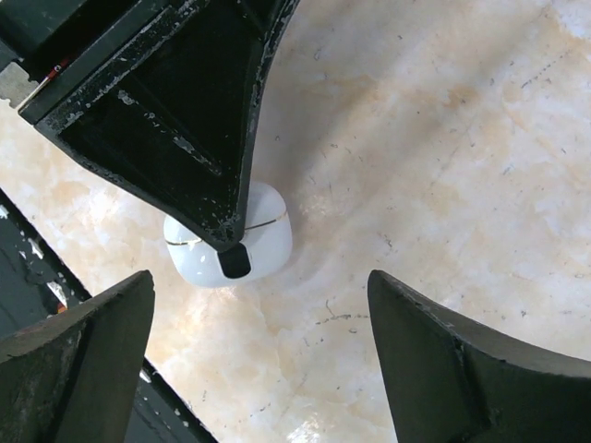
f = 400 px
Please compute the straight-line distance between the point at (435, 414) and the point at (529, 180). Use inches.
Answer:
5.5 in
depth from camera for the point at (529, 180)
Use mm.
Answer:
190 mm
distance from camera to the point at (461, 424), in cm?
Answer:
8.0 cm
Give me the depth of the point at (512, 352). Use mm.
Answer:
80 mm
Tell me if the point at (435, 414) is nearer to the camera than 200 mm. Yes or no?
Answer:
yes
